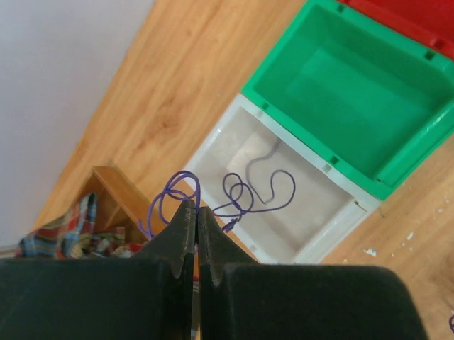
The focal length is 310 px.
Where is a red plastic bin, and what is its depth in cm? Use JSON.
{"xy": [449, 25], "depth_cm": 30.3}
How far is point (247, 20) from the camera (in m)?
0.418
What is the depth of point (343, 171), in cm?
27.9
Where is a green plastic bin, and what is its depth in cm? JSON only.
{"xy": [369, 95], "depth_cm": 33.9}
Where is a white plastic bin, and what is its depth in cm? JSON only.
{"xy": [290, 235], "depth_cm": 37.9}
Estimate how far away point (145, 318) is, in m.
0.032
